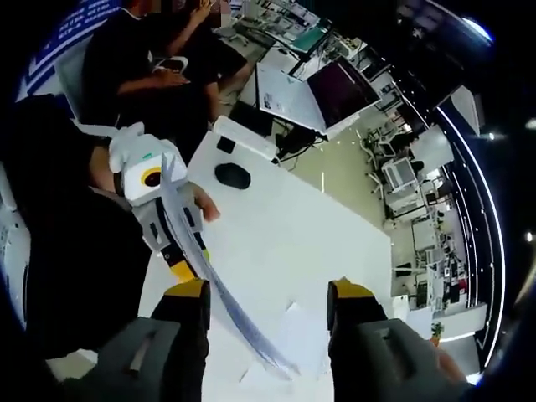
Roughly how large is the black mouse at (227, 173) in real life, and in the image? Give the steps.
Real size ≈ 10.4 cm
Opposite edges: (214, 169), (250, 181)
Size in the image = sqrt((250 - 214)^2 + (181 - 169)^2) = 38 px
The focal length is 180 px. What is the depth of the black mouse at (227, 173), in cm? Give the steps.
Distance from the camera = focal length * real size / size in the image = 180 * 10.4 / 38 = 49.3 cm
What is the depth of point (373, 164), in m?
3.239
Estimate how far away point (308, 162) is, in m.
2.075
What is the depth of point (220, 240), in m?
0.401
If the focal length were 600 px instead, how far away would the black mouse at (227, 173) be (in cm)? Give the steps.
Distance from the camera = focal length * real size / size in the image = 600 * 10.4 / 38 = 164.2 cm
